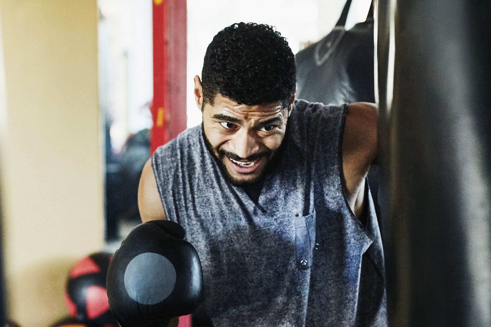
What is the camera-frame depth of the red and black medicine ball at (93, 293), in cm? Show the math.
Edge pixels: (94, 252), (101, 326)
Actual size parallel to the image plane: about 35.4 cm
Size in the image = sqrt((101 - 94)^2 + (326 - 252)^2) = 74 px
Focal length: about 770 px
Distance = focal length * actual size / size in the image = 770 * 35.4 / 74 = 368.4 cm
